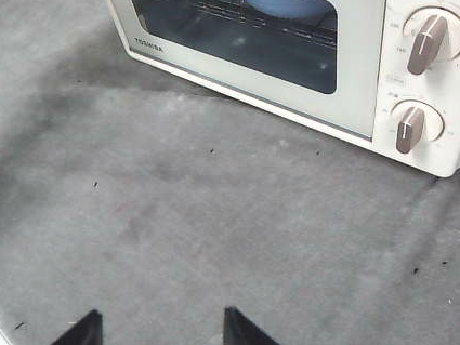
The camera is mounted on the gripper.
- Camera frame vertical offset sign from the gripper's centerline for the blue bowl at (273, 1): up
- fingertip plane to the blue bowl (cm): 29
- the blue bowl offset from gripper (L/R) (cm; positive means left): -8
